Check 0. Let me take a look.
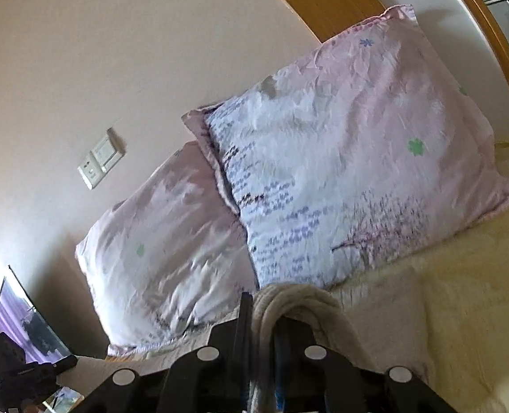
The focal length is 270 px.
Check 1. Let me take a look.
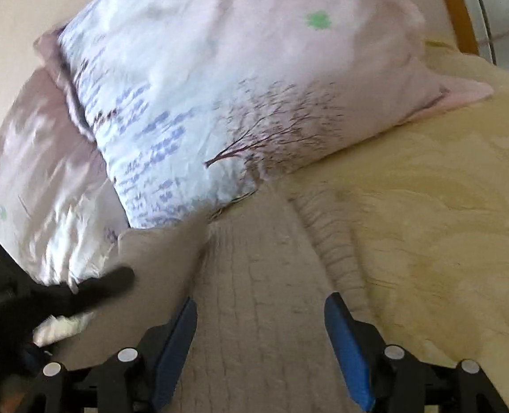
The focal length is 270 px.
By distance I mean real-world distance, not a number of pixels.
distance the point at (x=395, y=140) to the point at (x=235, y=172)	163 millimetres
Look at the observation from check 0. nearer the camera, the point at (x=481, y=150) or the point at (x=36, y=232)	the point at (x=481, y=150)
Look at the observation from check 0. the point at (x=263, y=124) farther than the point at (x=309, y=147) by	58 millimetres
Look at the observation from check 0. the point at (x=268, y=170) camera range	423 millimetres
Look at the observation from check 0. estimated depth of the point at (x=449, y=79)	314 millimetres
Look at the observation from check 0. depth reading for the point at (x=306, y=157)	381 millimetres
